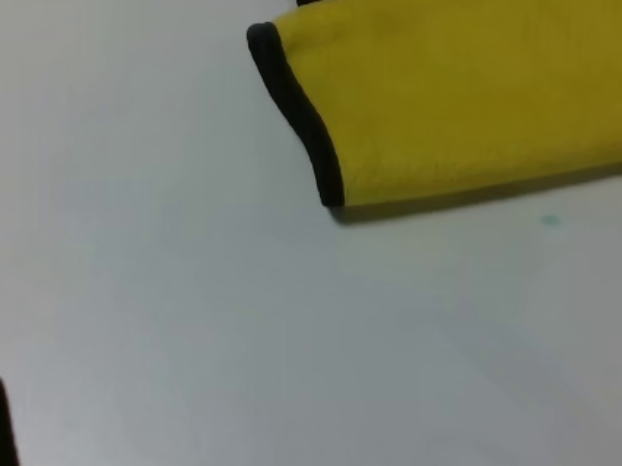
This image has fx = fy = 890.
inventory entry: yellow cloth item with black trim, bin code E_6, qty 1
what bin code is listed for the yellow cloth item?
the bin code listed is E_6.
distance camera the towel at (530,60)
0.384 m
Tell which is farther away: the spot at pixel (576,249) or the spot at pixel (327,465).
The spot at pixel (576,249)
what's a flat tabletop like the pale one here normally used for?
putting things on
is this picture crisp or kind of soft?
it's kind of soft, without much fine detail.
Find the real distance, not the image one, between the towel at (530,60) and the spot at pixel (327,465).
0.192 m
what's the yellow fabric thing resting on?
the yellow fabric thing is on a pale, smooth surface.
